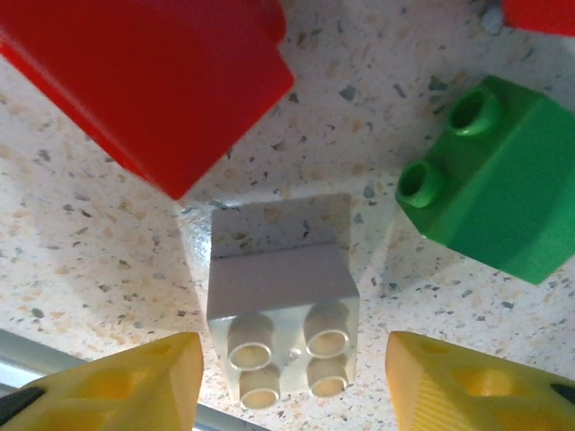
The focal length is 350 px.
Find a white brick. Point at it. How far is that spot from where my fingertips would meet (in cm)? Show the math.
Where the fingertips would meet: at (294, 349), depth ≈ 9.3 cm
White brick: at (283, 332), depth ≈ 7.5 cm
Forward = object depth − fingertip depth = 7.5 − 9.3 = -1.8 cm
Right of the fingertips ≈ -0.3 cm
Down from the fingertips ≈ -1.0 cm
Straight-line distance = √(forward² + right² + down²) = √((-1.8)² + (-0.3)² + (-1.0)²) = 2.1 cm
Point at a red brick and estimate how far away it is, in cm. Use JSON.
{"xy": [153, 81], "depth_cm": 3.2}
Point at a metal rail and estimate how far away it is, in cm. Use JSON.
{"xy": [36, 359], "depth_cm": 9.6}
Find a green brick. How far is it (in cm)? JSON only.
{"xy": [490, 197], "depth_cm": 6.6}
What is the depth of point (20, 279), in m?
0.081
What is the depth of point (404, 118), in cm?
7.2
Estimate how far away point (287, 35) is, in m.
0.061
